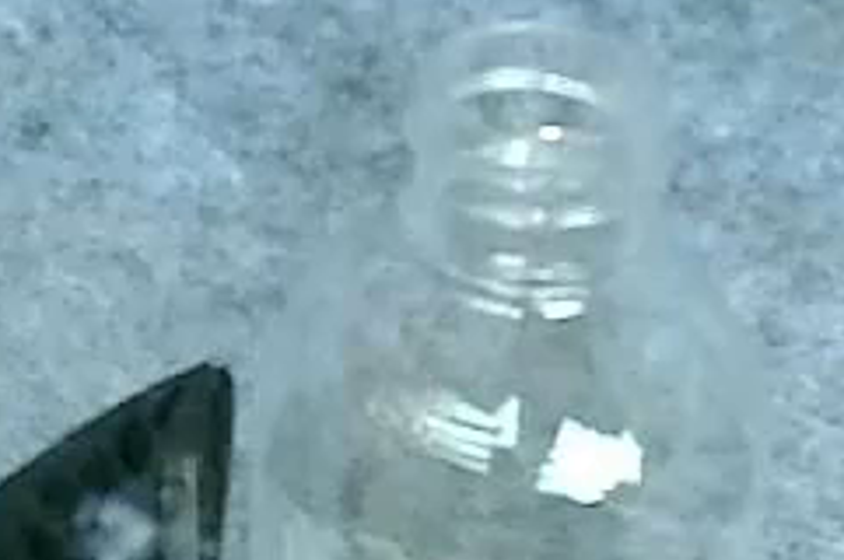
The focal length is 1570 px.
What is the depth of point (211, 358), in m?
0.151
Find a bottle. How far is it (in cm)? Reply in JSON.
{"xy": [502, 488], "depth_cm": 14.1}
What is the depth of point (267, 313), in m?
0.147
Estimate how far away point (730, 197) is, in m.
0.135
